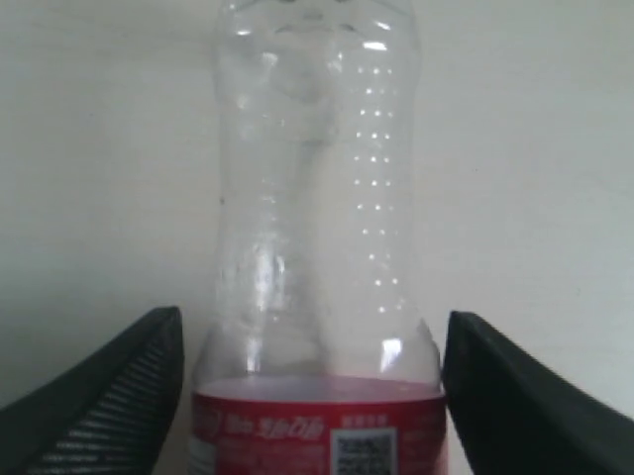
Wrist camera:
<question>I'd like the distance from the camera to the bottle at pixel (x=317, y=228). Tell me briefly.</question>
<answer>I'd say 0.168m.</answer>
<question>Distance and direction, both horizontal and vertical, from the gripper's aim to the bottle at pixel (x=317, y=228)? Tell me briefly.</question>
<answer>Just 0.001m left and 0.009m up.</answer>
